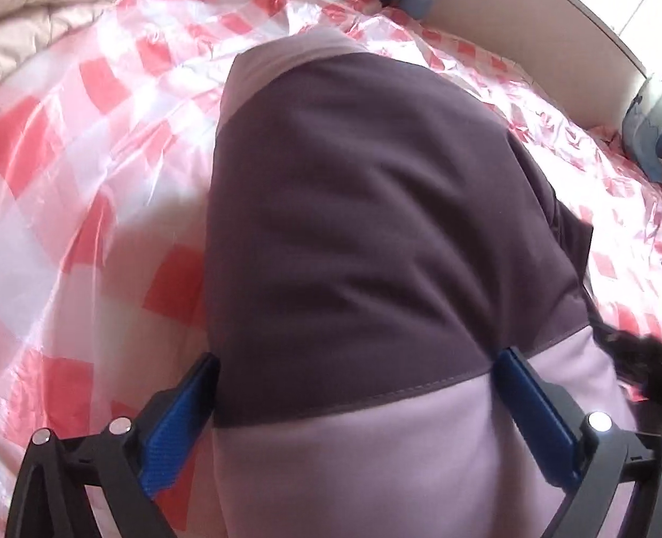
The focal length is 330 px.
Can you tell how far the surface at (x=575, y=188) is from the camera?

23.1 inches

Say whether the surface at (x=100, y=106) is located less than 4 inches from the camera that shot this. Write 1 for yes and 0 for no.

0

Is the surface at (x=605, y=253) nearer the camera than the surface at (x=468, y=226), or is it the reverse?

the surface at (x=468, y=226)

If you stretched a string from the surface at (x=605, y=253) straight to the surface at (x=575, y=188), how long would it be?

7.9 inches

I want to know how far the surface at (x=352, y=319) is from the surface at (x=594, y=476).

3.1 inches

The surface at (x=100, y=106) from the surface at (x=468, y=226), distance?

13.0 inches

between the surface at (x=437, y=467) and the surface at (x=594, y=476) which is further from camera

the surface at (x=437, y=467)

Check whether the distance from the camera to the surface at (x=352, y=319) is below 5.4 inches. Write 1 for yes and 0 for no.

1

